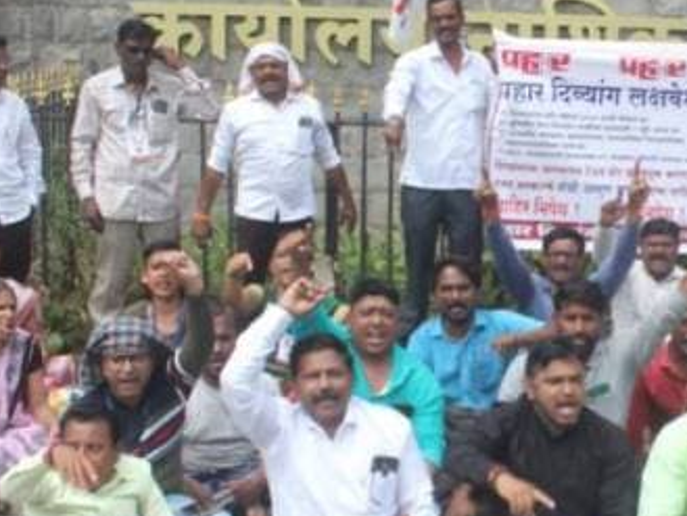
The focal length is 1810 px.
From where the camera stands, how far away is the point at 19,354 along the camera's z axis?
577cm

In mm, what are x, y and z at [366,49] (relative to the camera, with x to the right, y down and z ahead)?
(109, -1007, 8764)

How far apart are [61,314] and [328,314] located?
7.12 ft

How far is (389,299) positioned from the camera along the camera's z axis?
5.27m

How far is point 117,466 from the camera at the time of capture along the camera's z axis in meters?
4.76

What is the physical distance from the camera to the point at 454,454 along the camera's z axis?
505 centimetres

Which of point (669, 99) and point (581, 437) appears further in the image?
point (669, 99)

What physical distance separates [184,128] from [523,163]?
2849 millimetres

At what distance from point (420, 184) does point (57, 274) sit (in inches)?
76.1

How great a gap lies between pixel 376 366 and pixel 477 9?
12.5ft

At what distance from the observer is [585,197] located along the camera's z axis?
633cm

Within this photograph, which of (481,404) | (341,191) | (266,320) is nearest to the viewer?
(266,320)

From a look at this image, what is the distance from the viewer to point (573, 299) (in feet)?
17.3

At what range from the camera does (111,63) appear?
879 centimetres

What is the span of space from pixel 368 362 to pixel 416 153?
1441 mm

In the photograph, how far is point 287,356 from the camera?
5.24 metres

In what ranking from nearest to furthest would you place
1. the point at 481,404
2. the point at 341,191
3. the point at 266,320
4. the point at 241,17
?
the point at 266,320 → the point at 481,404 → the point at 341,191 → the point at 241,17

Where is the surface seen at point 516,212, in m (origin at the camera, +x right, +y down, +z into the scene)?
(0.61, -0.16, 6.37)

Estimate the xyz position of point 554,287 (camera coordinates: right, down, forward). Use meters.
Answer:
(0.68, 0.10, 5.87)

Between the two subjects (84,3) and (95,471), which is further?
(84,3)

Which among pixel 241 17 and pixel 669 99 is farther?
pixel 241 17

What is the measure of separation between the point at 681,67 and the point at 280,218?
157 cm

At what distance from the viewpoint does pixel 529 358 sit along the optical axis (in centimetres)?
499
